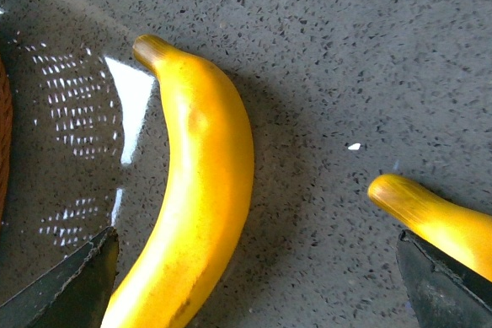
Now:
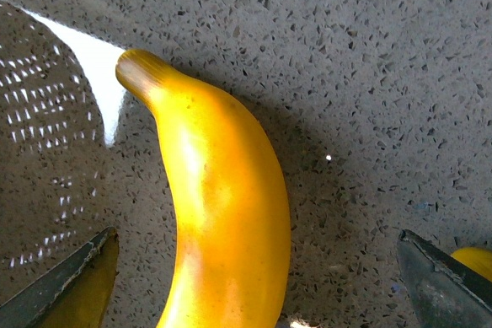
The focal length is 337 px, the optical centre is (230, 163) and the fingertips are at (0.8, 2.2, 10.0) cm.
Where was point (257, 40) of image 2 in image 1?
[236, 29]
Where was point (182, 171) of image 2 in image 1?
[174, 112]
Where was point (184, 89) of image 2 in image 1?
[179, 58]
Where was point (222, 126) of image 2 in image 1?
[203, 79]
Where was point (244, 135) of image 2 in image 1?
[218, 85]
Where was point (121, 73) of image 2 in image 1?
[136, 50]
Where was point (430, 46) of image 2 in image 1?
[358, 29]
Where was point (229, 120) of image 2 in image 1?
[208, 75]
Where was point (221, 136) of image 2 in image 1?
[201, 85]
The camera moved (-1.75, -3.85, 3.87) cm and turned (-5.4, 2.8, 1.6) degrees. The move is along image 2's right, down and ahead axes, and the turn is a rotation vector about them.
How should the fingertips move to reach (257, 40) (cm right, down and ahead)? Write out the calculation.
In image 1: (236, 29)
Lens distortion: small
Without the rotation = (236, 29) rotated by (5.4, -2.8, -1.6) degrees = (215, -9)
Shift in y = -9 − 40 = -49 px
Pixels from centre = -9 − 163 = -172 px
Depth = (focal length × move down − pixels from centre × move ahead) / shift = (337 × (-3.85) − (-172) × 3.87) / (-49) = (-1297.45 − (-665.64)) / (-49) = -631.81 / (-49) = 12.9 cm
Right of the camera = (x − centre x) × depth / focal length = (257 − 230) × 12.9 / 337 = 1.0 cm
Down from the camera = (y − centre y) × depth / focal length = (40 − 163) × 12.9 / 337 = -4.7 cm
Offset = (right, down, depth) − fingertips = (1.0, -4.7, 12.9) − (0.8, 2.2, 10.0) = (0.2, -6.9, 2.9) cm
Between the fingers? no
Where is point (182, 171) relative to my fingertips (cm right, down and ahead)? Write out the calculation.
In image 1: (174, 112)
Lens distortion: small
Without the rotation = (174, 112) rotated by (5.4, -2.8, -1.6) degrees = (154, 80)
Shift in y = 80 − 171 = -91 px
Pixels from centre = 80 − 163 = -83 px
Depth = (focal length × move down − pixels from centre × move ahead) / shift = (337 × (-3.85) − (-83) × 3.87) / (-91) = (-1297.45 − (-321.21)) / (-91) = -976.24 / (-91) = 10.7 cm
Right of the camera = (x − centre x) × depth / focal length = (182 − 230) × 10.7 / 337 = -1.5 cm
Down from the camera = (y − centre y) × depth / focal length = (171 − 163) × 10.7 / 337 = 0.3 cm
Offset = (right, down, depth) − fingertips = (-1.5, 0.3, 10.7) − (0.8, 2.2, 10.0) = (-2.3, -1.9, 0.7) cm
Between the fingers? no
